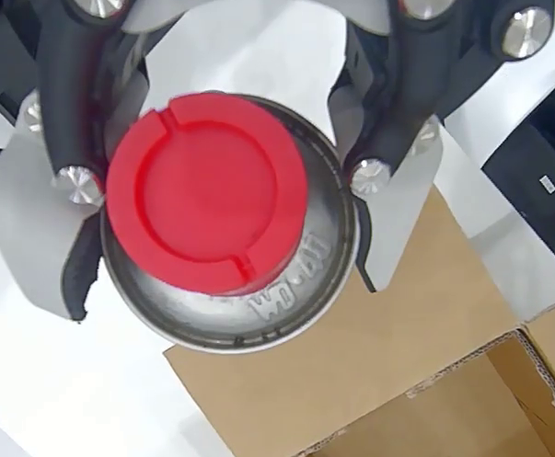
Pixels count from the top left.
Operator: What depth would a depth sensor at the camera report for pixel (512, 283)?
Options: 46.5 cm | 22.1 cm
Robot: 46.5 cm
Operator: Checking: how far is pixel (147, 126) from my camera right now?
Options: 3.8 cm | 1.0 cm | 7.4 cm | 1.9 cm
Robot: 7.4 cm
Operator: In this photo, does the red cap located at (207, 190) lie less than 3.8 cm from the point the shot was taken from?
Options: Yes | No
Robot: No
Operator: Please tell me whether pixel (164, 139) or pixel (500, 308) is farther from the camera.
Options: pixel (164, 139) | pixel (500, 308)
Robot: pixel (500, 308)
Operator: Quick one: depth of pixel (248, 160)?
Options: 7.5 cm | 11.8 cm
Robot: 7.5 cm
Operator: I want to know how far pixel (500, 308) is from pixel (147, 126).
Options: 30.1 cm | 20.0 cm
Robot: 30.1 cm
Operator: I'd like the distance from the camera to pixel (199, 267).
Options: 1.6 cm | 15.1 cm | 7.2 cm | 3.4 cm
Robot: 7.2 cm
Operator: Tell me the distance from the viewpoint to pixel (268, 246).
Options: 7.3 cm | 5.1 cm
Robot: 7.3 cm
